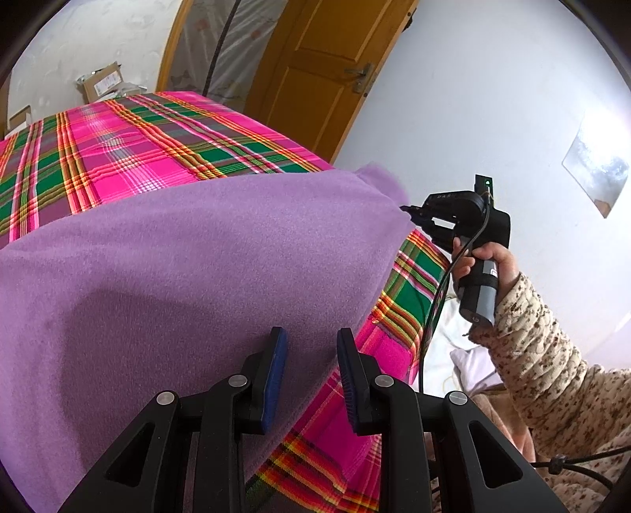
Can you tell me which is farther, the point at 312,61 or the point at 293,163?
the point at 312,61

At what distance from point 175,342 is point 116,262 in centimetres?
6.1

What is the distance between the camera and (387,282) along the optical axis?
0.206 m

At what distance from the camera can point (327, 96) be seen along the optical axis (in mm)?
1117

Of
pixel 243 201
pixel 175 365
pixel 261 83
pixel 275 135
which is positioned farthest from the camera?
pixel 261 83

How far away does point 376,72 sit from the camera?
885 mm

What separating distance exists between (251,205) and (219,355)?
0.120 metres

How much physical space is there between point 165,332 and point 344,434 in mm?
107

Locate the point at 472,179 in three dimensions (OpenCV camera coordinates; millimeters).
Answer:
(824, -476, 1012)

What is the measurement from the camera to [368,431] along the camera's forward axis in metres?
0.064

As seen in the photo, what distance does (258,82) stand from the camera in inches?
56.86

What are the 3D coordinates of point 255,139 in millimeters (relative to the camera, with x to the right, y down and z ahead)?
(-90, -200, 325)

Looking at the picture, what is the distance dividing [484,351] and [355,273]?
624 millimetres

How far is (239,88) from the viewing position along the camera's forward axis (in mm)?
1473

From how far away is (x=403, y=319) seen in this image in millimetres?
184

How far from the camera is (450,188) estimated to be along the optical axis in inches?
43.92

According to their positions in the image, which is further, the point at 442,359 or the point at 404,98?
the point at 404,98

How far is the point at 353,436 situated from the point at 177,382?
9.5cm

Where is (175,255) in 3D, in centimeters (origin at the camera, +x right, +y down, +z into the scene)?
(-8.2, -0.9, 12.7)

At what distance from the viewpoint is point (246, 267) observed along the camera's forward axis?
0.144 m

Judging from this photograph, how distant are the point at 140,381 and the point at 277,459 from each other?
0.073 metres

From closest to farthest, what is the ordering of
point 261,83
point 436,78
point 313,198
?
1. point 313,198
2. point 436,78
3. point 261,83
